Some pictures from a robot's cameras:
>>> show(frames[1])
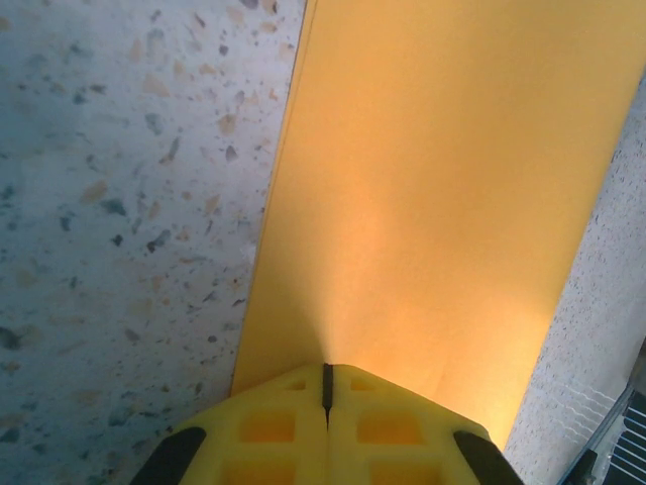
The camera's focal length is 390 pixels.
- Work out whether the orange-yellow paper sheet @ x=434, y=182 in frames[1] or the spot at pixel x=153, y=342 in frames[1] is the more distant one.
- the orange-yellow paper sheet @ x=434, y=182 in frames[1]
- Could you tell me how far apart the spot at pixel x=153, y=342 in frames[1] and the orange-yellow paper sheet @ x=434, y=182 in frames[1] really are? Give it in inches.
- about 3 inches
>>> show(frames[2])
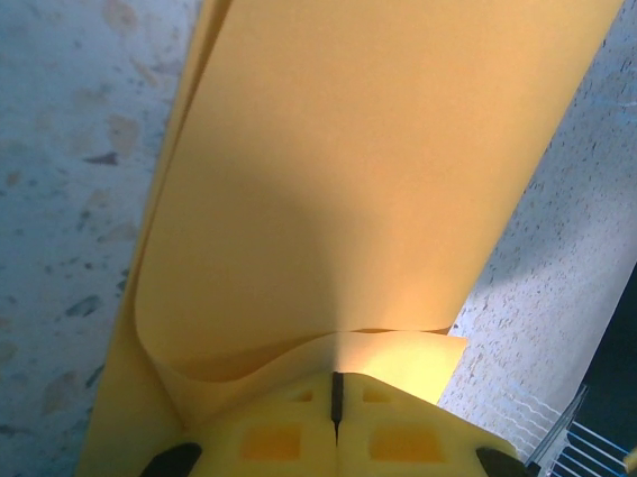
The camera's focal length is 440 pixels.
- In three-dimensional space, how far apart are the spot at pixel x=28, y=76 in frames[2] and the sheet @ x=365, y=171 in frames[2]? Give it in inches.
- about 2 inches
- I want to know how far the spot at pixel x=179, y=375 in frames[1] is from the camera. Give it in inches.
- about 3 inches
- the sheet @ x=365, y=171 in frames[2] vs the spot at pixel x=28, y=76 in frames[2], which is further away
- the sheet @ x=365, y=171 in frames[2]
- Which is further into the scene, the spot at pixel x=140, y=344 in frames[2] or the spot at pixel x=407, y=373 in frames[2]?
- the spot at pixel x=407, y=373 in frames[2]
